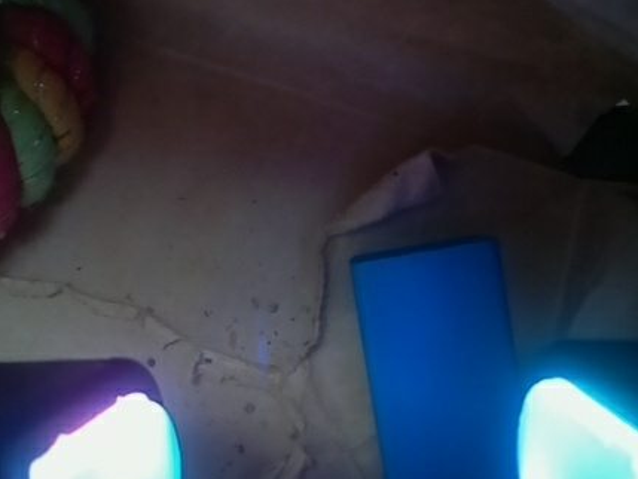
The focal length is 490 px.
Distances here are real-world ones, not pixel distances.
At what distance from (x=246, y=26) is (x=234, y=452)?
10.3 centimetres

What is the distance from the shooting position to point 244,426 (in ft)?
0.39

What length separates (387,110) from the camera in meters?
0.12

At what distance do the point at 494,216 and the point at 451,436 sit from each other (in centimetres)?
5.2

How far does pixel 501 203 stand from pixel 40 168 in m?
0.11

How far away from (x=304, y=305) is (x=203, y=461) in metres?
0.04

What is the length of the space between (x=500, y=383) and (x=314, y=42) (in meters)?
0.09

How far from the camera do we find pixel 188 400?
0.386ft

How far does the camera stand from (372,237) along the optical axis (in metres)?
0.12

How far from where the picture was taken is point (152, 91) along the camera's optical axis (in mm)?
121

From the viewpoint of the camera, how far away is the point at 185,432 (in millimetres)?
117

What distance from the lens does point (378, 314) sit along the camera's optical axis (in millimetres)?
102

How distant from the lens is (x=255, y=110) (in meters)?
0.12

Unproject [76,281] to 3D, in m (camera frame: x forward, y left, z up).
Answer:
(0.117, 0.058, -0.010)

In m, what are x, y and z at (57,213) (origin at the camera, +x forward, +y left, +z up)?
(0.117, 0.063, 0.006)

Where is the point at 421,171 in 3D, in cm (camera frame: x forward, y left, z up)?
(10.4, -2.2, 1.4)

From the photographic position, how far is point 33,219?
117 mm

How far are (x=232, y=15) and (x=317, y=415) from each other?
0.326 feet
